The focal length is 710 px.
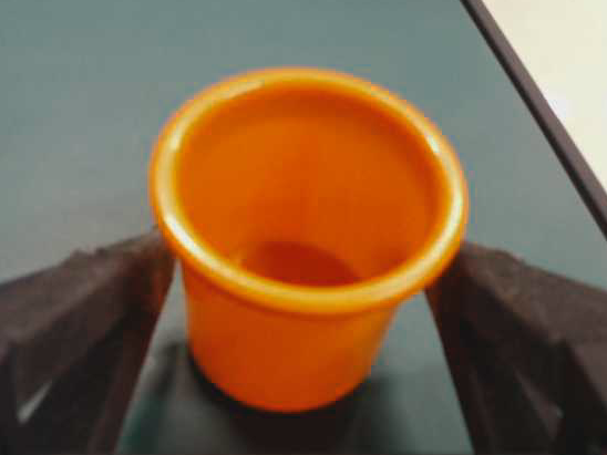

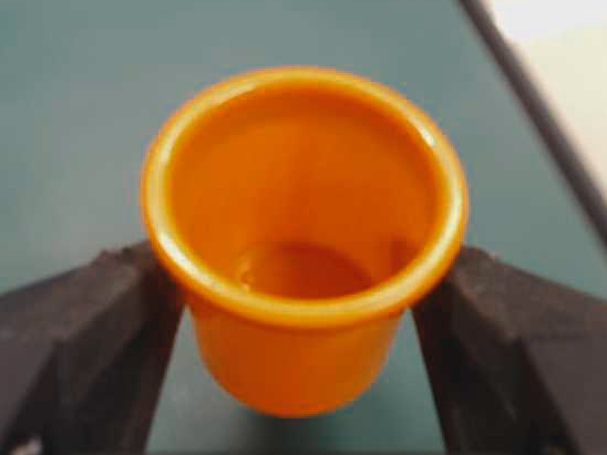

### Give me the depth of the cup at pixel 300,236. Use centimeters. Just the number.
16

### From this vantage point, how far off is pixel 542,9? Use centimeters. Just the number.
27

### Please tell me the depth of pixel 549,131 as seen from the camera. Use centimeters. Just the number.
24

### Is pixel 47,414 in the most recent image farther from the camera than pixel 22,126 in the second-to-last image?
No.

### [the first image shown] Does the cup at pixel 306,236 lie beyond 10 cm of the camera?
Yes.

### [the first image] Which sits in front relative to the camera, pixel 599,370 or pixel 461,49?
pixel 599,370

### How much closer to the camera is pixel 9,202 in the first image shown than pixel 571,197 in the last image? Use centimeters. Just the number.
3

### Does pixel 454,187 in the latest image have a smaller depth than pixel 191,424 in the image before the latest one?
Yes.

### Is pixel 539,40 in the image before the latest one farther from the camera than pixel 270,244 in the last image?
Yes.

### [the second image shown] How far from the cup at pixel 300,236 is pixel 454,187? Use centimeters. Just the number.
5

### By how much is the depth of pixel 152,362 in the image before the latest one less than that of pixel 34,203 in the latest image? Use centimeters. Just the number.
6

